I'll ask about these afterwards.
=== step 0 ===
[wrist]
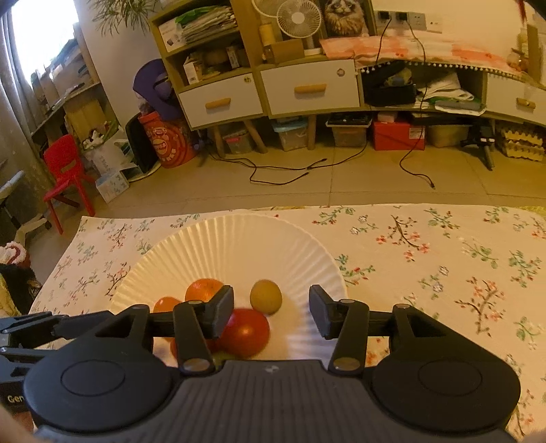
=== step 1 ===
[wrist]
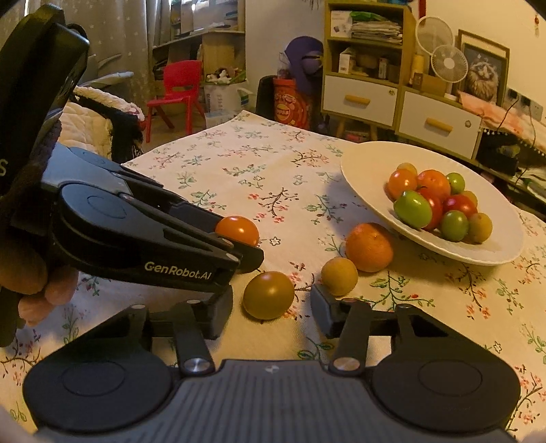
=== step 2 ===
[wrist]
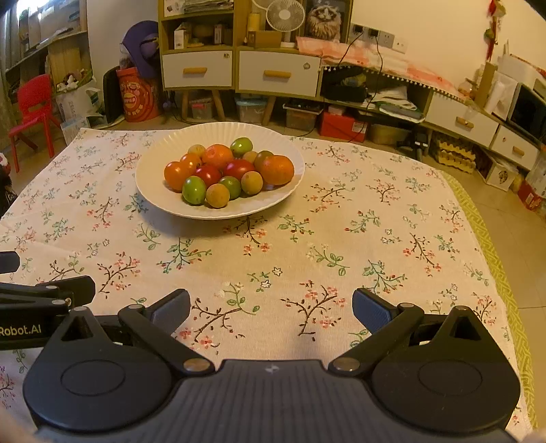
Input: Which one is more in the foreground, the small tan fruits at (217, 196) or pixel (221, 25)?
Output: small tan fruits at (217, 196)
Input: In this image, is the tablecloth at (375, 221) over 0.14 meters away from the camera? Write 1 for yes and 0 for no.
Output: 1
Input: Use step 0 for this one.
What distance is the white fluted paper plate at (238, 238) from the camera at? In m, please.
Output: 0.244
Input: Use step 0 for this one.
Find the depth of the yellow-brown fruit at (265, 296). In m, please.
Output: 0.188
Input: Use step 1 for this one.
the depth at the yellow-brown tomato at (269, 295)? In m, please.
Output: 0.143
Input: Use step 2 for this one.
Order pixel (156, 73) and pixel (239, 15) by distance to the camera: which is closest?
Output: pixel (239, 15)
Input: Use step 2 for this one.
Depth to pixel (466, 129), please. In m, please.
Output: 0.937
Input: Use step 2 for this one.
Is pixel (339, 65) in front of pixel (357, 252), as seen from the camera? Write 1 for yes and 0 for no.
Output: 0
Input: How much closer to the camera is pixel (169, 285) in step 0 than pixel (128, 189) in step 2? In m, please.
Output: 0.078
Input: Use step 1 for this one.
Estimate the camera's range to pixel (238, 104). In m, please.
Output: 1.506
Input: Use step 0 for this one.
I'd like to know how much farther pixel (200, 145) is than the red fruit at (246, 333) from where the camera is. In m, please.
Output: 1.020
